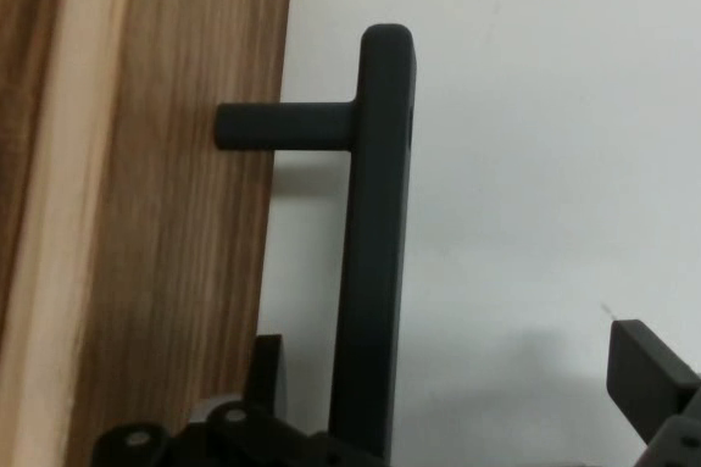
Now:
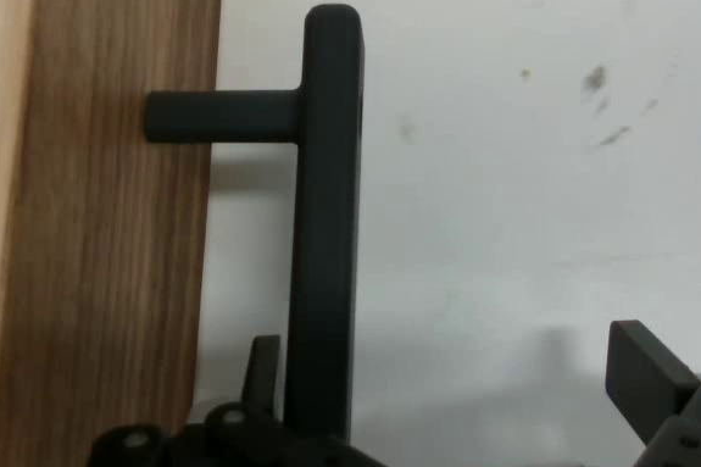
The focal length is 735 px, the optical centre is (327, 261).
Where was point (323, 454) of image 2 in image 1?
on the gripper
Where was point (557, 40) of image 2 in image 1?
out of view
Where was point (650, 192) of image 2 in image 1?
out of view
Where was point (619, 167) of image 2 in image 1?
out of view
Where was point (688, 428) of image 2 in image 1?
on the gripper
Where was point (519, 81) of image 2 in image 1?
out of view
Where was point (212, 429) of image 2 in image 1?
on the gripper
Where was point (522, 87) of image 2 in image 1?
out of view
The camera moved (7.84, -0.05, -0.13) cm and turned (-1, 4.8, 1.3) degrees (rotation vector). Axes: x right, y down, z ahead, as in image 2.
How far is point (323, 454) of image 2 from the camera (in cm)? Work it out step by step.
In image 1: it moves with the camera, so can't triangulate
Depth by eye ≈ 11.5 cm
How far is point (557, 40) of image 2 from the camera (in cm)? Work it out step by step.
In image 1: out of view, so can't triangulate
Depth by eye ≈ 24.3 cm
